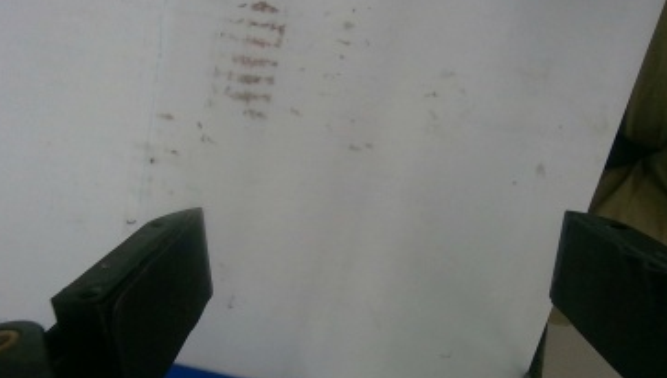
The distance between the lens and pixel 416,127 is 260 mm.
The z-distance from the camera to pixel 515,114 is 255 mm.
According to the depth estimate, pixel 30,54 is 267 mm from the camera.
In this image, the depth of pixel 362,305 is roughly 281 mm.
